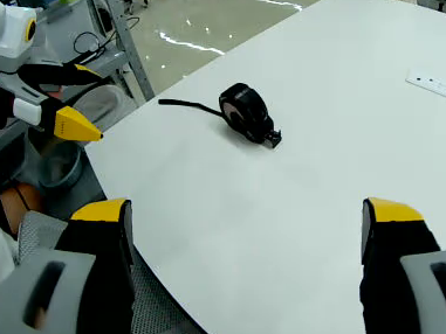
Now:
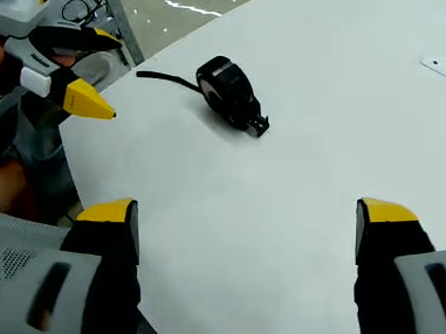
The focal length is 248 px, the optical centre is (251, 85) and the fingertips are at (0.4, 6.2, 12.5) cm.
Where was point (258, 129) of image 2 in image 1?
[273, 142]
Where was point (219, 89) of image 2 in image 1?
[241, 109]
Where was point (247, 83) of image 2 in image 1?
[263, 104]
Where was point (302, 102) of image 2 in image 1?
[308, 120]
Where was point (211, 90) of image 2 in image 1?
[233, 111]
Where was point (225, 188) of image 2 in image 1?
[242, 199]
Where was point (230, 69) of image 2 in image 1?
[249, 93]
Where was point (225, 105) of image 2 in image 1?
[245, 123]
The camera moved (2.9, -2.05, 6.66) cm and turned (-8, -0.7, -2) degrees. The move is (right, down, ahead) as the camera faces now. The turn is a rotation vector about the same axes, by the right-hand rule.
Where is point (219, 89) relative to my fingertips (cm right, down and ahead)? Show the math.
In image 1: (241, 109)
Lens distortion: small
Without the rotation = (241, 109) rotated by (8, 0.7, 2) degrees = (244, 74)
Parallax in x = 244 - 219 = 25 px
Pixels from centre = 244 - 251 = -7 px
Depth = (focal length · move right - pixels from centre · move ahead) / parallax = (248 · 2.9 - (-7) · 6.66) / 25 = (719.2 - (-46.62)) / 25 = 765.82 / 25 = 30.6 cm
Right of the camera = (x - centre x) · depth / focal length = (219 - 251) · 30.6 / 248 = -3.9 cm
Down from the camera = (y - centre y) · depth / focal length = (89 - 85) · 30.6 / 248 = 0.5 cm
From the fingertips = (right, down, depth) - fingertips = (-3.9, 0.5, 30.6) - (0.4, 6.2, 12.5) = (-4.3, -5.7, 18.1) cm
Between the fingers? no
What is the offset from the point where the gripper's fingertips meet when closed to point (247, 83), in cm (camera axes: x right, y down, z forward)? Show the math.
In image 1: (263, 104)
Lens distortion: small
Without the rotation = (263, 104) rotated by (8, 0.7, 2) degrees = (266, 70)
Parallax in x = 266 - 247 = 19 px
Pixels from centre = 266 - 251 = 15 px
Depth = (focal length · move right - pixels from centre · move ahead) / parallax = (248 · 2.9 - 15 · 6.66) / 19 = (719.2 - 99.9) / 19 = 619.3 / 19 = 32.6 cm
Right of the camera = (x - centre x) · depth / focal length = (247 - 251) · 32.6 / 248 = -0.5 cm
Down from the camera = (y - centre y) · depth / focal length = (83 - 85) · 32.6 / 248 = -0.3 cm
From the fingertips = (right, down, depth) - fingertips = (-0.5, -0.3, 32.6) - (0.4, 6.2, 12.5) = (-0.9, -6.5, 20.1) cm
Between the fingers? no
